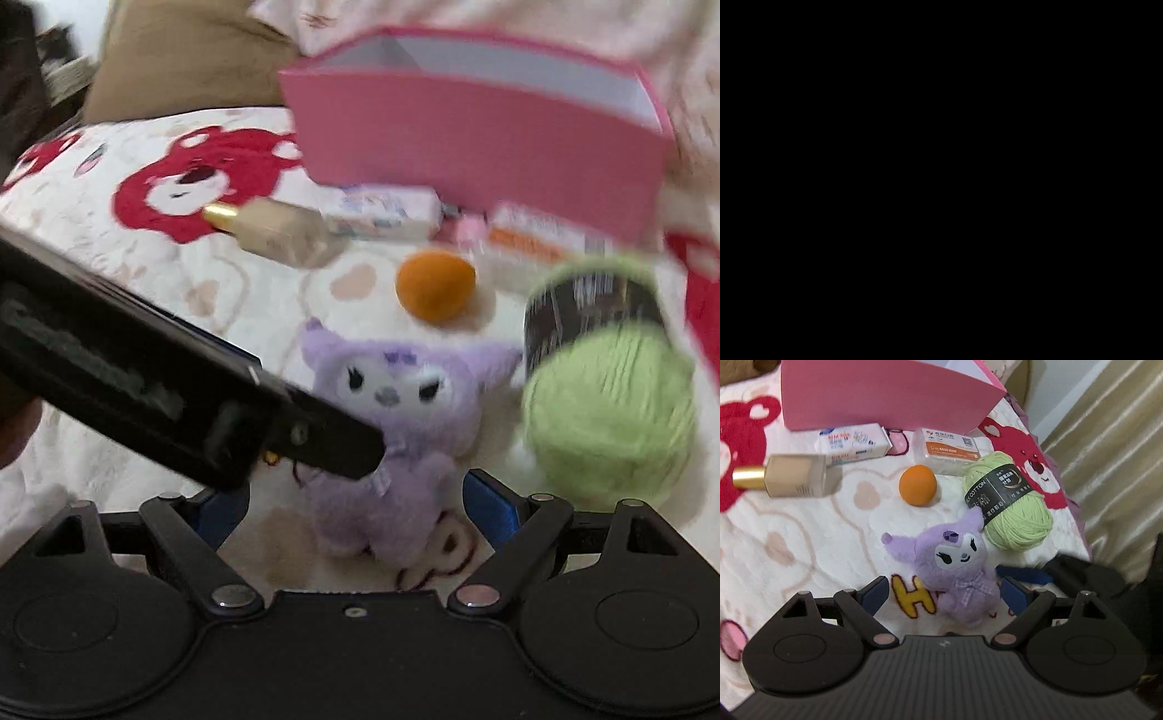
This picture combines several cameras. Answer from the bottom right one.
what depth is the orange label at x=949, y=449 at
[centimetres]
Around 24.0 cm.
is the green yarn ball at x=1013, y=506 further away than 8 cm from cam
Yes.
Report the depth value at the white tissue pack at x=852, y=443. [centimetres]
It's 19.0 cm away.
What is the depth value of the foundation bottle at x=789, y=476? [centimetres]
It's roughly 13.9 cm from the lens.
